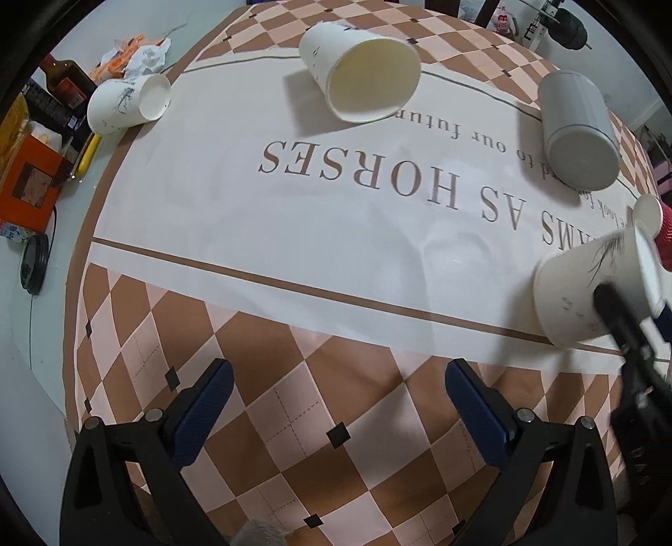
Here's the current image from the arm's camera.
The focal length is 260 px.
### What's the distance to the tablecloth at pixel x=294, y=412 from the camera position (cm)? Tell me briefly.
In this image, the depth of the tablecloth at pixel x=294, y=412 is roughly 13.6 cm.

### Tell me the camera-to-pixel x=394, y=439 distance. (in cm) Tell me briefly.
Measured from the camera, pixel x=394, y=439 is 13.2 cm away.

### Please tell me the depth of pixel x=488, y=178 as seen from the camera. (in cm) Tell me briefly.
In this image, the depth of pixel x=488, y=178 is roughly 15.2 cm.

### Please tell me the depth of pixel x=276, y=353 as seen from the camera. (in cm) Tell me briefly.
The camera sees pixel x=276, y=353 at a depth of 14.2 cm.

